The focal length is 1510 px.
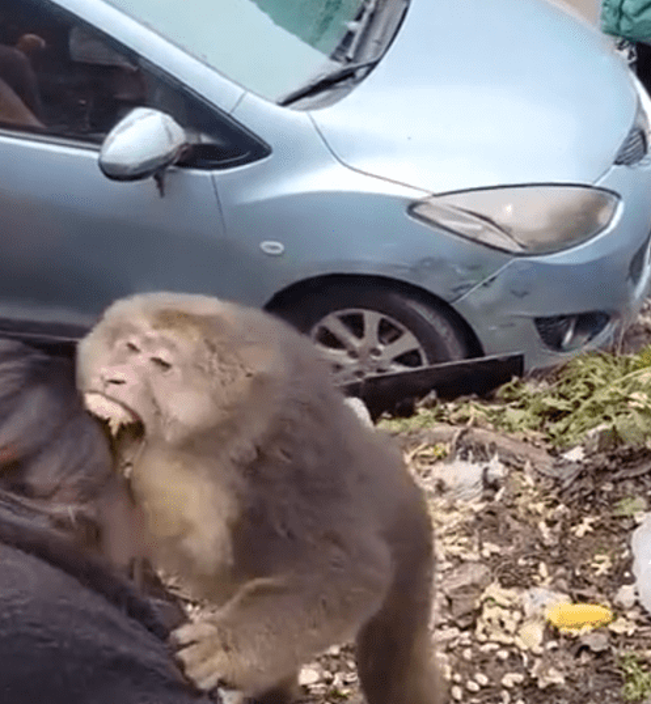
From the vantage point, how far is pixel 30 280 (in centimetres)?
482

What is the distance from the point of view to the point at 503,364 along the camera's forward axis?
15.1 feet

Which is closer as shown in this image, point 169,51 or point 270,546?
point 270,546

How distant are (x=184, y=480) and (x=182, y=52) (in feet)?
7.99

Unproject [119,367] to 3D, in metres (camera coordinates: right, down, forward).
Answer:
(-0.32, 0.02, 2.35)

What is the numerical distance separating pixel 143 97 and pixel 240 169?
37 cm

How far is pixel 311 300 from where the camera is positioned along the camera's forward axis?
469cm

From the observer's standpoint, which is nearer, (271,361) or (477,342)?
(271,361)

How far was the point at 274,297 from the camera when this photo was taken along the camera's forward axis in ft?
15.4

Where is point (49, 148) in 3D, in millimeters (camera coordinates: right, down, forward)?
(-841, -620, 4607)

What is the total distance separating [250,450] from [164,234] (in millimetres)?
2349

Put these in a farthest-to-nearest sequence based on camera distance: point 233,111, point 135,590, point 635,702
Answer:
point 233,111, point 635,702, point 135,590

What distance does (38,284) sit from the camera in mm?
4829

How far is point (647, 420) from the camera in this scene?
391 centimetres

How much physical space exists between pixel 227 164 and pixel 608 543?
172 centimetres

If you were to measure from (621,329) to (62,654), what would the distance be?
3524 millimetres

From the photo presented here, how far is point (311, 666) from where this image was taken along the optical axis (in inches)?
130

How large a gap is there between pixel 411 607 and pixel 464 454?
1.29 m

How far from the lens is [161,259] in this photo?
15.3 ft

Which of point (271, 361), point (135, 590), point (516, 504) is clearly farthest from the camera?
point (516, 504)

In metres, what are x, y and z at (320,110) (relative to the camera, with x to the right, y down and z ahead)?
(-0.02, -0.73, 4.59)

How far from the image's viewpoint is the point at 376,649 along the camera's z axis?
2.79 m

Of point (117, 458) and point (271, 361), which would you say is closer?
point (117, 458)
